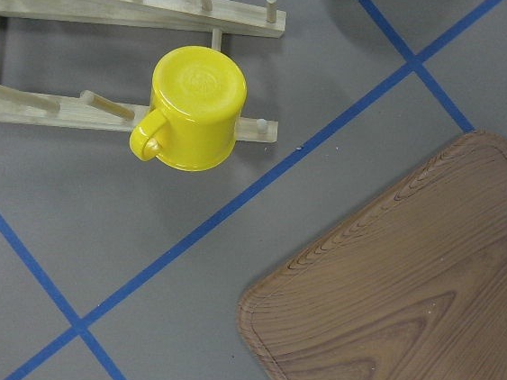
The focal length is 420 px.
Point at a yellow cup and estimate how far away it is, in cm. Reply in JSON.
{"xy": [186, 131], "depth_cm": 29.0}
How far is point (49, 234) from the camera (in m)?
0.39
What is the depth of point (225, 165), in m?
0.39
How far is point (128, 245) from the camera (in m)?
0.39
